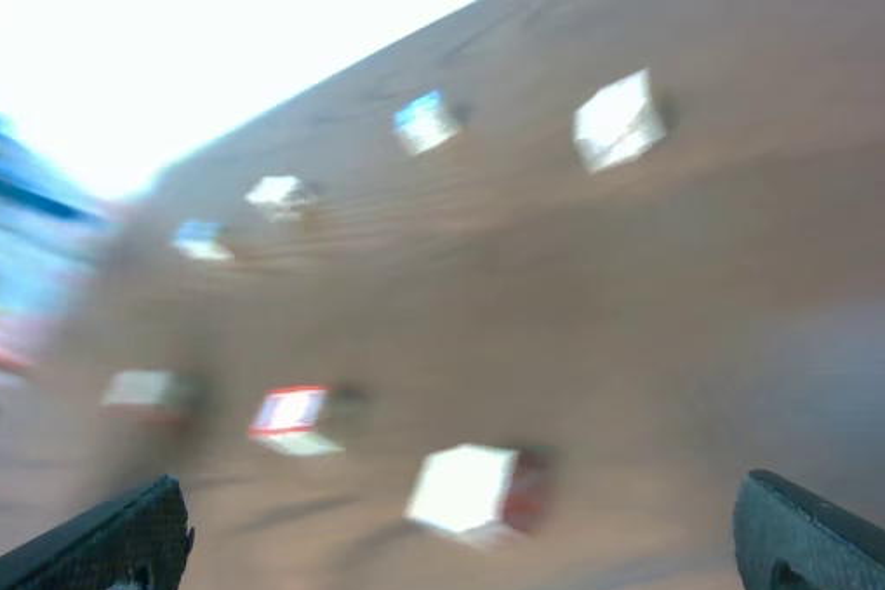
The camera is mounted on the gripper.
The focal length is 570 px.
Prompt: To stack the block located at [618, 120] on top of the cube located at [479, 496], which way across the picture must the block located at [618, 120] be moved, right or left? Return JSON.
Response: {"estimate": "left"}

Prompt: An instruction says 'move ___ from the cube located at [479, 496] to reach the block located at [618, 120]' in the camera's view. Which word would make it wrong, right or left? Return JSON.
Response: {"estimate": "left"}

